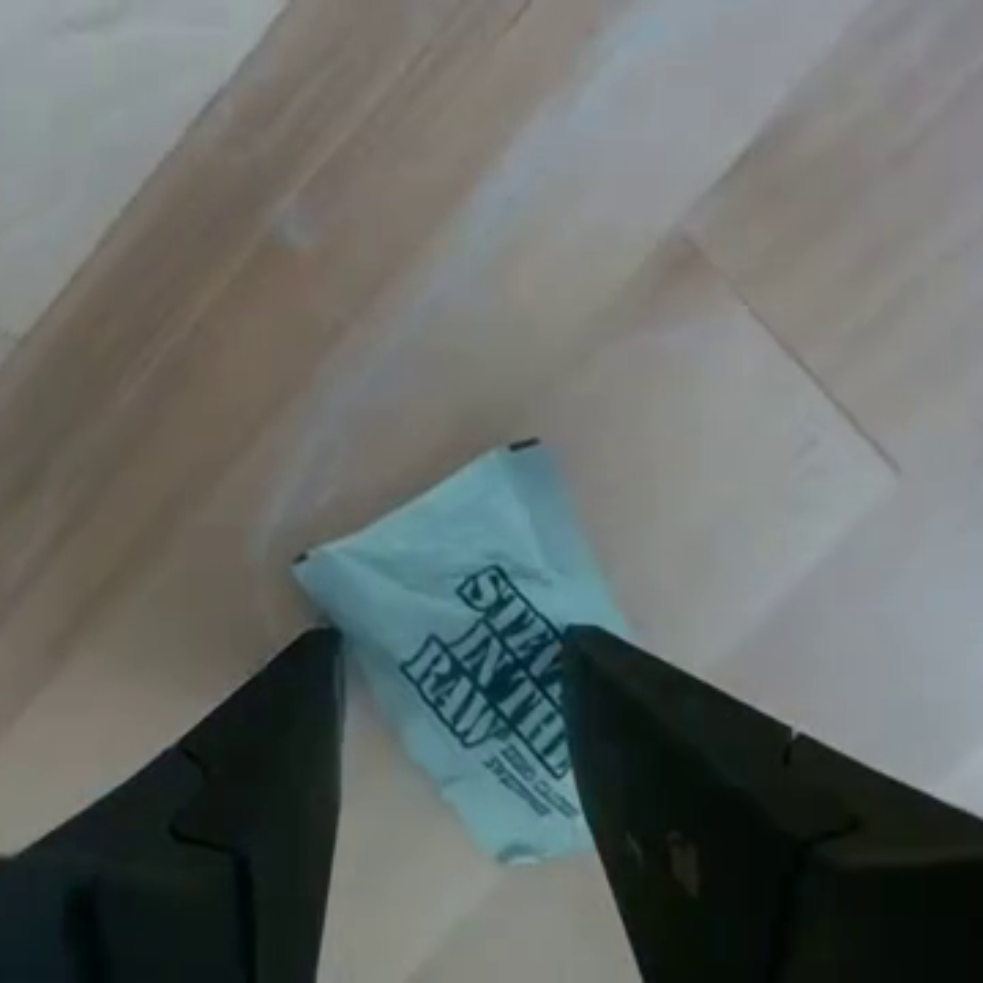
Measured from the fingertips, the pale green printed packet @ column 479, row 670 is 0.005m away.
